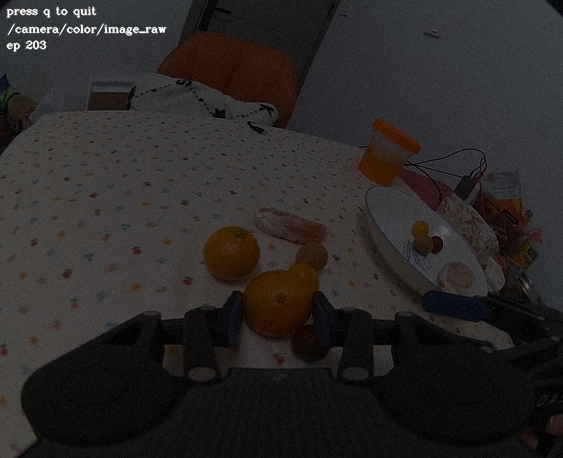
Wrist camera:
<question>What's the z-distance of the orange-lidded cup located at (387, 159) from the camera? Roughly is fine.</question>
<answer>That's 434 mm.</answer>
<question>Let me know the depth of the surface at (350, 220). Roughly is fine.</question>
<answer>The surface at (350, 220) sits about 314 mm away.</answer>
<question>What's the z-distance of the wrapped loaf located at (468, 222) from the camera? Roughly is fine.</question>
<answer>It's 397 mm away.</answer>
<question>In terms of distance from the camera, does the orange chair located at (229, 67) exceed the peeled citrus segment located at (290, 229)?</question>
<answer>Yes</answer>
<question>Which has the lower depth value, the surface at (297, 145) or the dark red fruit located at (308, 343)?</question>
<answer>The dark red fruit located at (308, 343), by the look of it.</answer>
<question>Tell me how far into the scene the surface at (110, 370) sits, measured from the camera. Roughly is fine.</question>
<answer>The depth is 52 mm.</answer>
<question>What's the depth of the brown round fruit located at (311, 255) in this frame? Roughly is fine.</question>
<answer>Maybe 208 mm.</answer>
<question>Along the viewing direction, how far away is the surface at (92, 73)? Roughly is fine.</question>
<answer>It's 999 mm away.</answer>
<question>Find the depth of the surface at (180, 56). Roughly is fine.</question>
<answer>About 666 mm from the camera.</answer>
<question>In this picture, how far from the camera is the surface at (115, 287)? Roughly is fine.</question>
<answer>143 mm or so.</answer>
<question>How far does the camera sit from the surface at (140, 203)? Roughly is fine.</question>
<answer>The depth is 208 mm.</answer>
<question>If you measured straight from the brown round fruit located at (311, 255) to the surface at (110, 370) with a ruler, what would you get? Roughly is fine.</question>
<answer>Looks like 172 mm.</answer>
